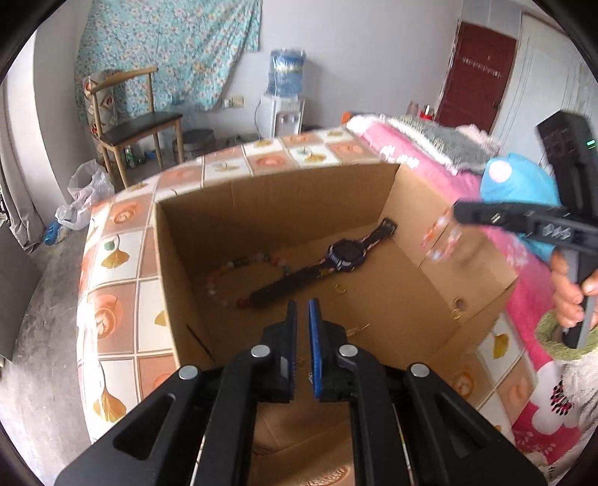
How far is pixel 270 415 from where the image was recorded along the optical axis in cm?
16.2

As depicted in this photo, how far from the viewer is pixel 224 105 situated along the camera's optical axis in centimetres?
139.6

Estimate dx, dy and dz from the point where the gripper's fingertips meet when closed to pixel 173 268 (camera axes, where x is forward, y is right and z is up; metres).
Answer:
(0.034, -0.101, 0.021)

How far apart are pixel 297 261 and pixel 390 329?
13.8 cm

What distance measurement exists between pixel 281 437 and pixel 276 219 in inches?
8.82

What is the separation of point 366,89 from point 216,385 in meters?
2.282

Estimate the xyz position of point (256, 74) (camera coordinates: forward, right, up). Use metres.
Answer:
(1.302, -0.312, 1.302)

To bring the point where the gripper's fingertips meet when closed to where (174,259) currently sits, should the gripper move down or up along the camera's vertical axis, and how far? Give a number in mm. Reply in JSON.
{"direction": "up", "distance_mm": 28}

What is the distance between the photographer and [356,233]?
0.330 metres

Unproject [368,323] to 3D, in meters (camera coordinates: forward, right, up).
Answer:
(0.235, 0.076, -0.079)

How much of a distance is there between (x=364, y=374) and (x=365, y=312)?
0.189 m

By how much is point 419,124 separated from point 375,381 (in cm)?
77.1

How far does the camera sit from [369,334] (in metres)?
0.226

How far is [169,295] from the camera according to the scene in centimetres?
12.3

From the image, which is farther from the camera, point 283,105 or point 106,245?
point 283,105

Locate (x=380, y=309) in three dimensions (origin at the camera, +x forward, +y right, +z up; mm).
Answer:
(249, 94, -67)

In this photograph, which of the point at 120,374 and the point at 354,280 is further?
the point at 354,280

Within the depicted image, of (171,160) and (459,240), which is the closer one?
(459,240)

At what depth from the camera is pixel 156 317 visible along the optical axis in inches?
8.23

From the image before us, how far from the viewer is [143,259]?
0.256 meters

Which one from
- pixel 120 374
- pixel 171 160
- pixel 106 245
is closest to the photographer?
pixel 120 374

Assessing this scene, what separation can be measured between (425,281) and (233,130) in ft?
5.834

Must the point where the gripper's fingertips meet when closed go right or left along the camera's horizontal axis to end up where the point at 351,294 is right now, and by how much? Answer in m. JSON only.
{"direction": "right", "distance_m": 0.061}

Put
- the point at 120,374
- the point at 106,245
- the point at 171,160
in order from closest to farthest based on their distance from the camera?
the point at 120,374 < the point at 106,245 < the point at 171,160

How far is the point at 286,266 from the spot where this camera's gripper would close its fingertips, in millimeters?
144

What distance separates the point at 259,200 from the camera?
0.752 ft

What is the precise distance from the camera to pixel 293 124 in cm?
154.7
